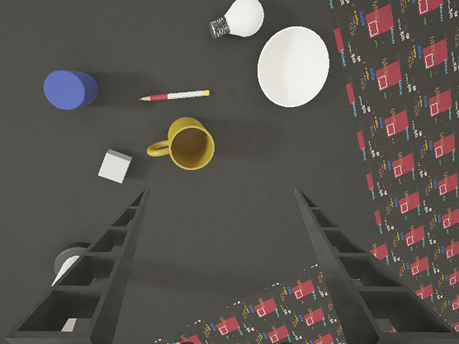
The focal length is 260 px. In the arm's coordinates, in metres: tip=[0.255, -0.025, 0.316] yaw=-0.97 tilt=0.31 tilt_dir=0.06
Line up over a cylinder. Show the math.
Cylinder: pixel (70, 89)
Spot straight below the gripper: (187, 124)
Offset right in the image ≈ -0.167 m
Offset up in the image ≈ 0.064 m
Image right, in the arm's axes = (cos(yaw), sin(yaw)) = (cos(-0.97), sin(-0.97)) = (0.565, -0.825)
Image up, in the arm's axes = (-sin(yaw), cos(yaw)) = (0.825, 0.565)
Move = offset right × image right + offset up × image up = -0.167 × (0.565, -0.825) + 0.064 × (0.825, 0.565) = (-0.042, 0.174) m
Goal = tip + move = (0.255, -0.025) + (-0.042, 0.174) = (0.213, 0.149) m
Length of the move = √((-0.042)² + 0.174²) = 0.179 m
Lined up already (within 0.02 m)? 0.179 ≥ 0.02, so no
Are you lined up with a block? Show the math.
Block: pixel (115, 166)
Spot straight below the gripper: (187, 124)
Offset right in the image ≈ -0.130 m
Offset up in the image ≈ -0.065 m
Image right, in the arm's axes = (cos(yaw), sin(yaw)) = (cos(-0.97), sin(-0.97)) = (0.565, -0.825)
Image up, in the arm's axes = (-sin(yaw), cos(yaw)) = (0.825, 0.565)
Move = offset right × image right + offset up × image up = -0.130 × (0.565, -0.825) + (-0.065) × (0.825, 0.565) = (-0.127, 0.071) m
Goal = tip + move = (0.255, -0.025) + (-0.127, 0.071) = (0.128, 0.046) m
Length of the move = √((-0.127)² + 0.071²) = 0.145 m
Lined up (within 0.02 m)? 0.145 ≥ 0.02, so no
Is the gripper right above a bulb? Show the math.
Bulb: pixel (239, 19)
Spot straight below the gripper: (187, 124)
Offset right in the image ≈ 0.078 m
Offset up in the image ≈ 0.166 m
Image right, in the arm's axes = (cos(yaw), sin(yaw)) = (cos(-0.97), sin(-0.97)) = (0.565, -0.825)
Image up, in the arm's axes = (-sin(yaw), cos(yaw)) = (0.825, 0.565)
Move = offset right × image right + offset up × image up = 0.078 × (0.565, -0.825) + 0.166 × (0.825, 0.565) = (0.181, 0.029) m
Goal = tip + move = (0.255, -0.025) + (0.181, 0.029) = (0.436, 0.004) m
Length of the move = √(0.181² + 0.029²) = 0.183 m
Lined up (within 0.02 m)? 0.183 ≥ 0.02, so no
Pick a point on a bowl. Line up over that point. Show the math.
Bowl: pixel (293, 66)
Spot straight below the gripper: (187, 124)
Offset right in the image ≈ 0.195 m
Offset up in the image ≈ 0.102 m
Image right, in the arm's axes = (cos(yaw), sin(yaw)) = (cos(-0.97), sin(-0.97)) = (0.565, -0.825)
Image up, in the arm's axes = (-sin(yaw), cos(yaw)) = (0.825, 0.565)
Move = offset right × image right + offset up × image up = 0.195 × (0.565, -0.825) + 0.102 × (0.825, 0.565) = (0.194, -0.103) m
Goal = tip + move = (0.255, -0.025) + (0.194, -0.103) = (0.449, -0.128) m
Length of the move = √(0.194² + (-0.103)²) = 0.220 m
Lined up already (within 0.02 m)? 0.220 ≥ 0.02, so no
